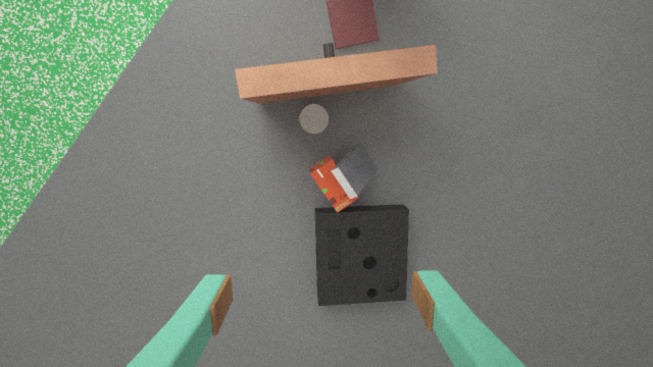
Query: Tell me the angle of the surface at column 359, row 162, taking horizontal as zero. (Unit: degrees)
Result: 50
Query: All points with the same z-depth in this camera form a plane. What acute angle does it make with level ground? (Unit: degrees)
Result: 13
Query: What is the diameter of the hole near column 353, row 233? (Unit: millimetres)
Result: 18
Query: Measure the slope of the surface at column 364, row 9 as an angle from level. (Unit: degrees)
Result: 0
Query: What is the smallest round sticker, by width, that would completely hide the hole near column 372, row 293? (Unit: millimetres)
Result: 15
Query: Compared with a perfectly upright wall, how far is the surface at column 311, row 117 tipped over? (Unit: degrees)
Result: 90
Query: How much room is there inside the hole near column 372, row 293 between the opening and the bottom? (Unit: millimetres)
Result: 20
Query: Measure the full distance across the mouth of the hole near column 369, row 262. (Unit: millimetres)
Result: 20
